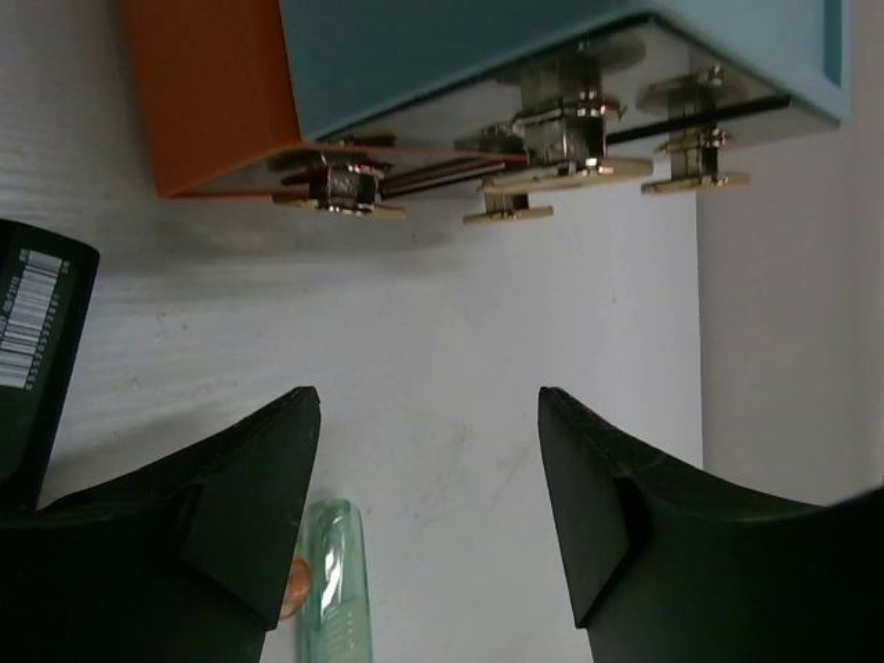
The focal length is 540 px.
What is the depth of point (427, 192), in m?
0.21
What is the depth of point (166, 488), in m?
0.08
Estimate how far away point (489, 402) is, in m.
0.28
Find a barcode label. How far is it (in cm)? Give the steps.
Location: (22, 339)
Endpoints: (13, 387), (43, 255)
Span in the image = √((43 - 13)² + (387 - 255)²) = 135 px
Actual span ≈ 3.2 cm
Depth = focal length × actual span / span in the image = 540 × 3.2 / 135 = 12.8 cm
